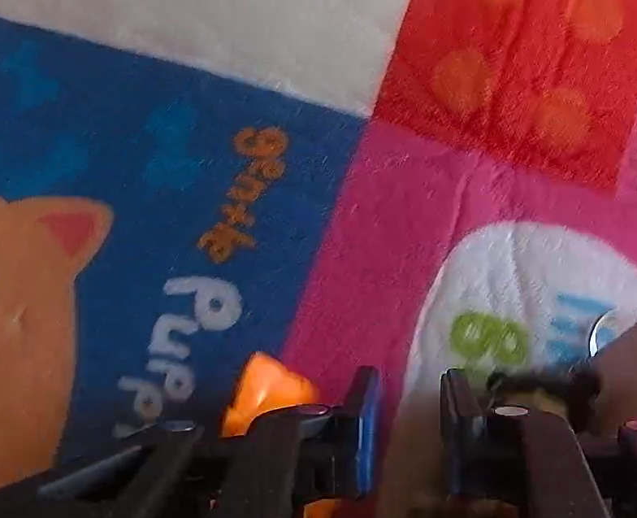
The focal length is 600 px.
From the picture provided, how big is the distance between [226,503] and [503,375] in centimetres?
12.3

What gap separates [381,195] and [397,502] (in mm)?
100

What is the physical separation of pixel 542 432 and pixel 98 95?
19.8 centimetres

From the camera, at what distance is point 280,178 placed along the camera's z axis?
0.206 m

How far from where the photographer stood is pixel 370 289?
0.190 meters

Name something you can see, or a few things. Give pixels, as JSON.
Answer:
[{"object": "orange toy", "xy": [270, 391]}]

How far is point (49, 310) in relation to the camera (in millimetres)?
185

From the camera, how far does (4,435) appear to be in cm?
16.7

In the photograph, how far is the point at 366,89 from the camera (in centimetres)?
21.6

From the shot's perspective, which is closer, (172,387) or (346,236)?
(172,387)

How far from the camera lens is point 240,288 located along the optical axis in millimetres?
190

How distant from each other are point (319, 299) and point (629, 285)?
10.7cm

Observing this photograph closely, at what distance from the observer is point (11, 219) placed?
19.8 centimetres

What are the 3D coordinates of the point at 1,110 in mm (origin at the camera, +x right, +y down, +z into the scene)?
(-129, -57, 214)

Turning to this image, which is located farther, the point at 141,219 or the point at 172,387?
the point at 141,219

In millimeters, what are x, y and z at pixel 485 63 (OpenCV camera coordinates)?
(60, -72, 209)

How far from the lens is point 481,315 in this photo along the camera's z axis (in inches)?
7.36
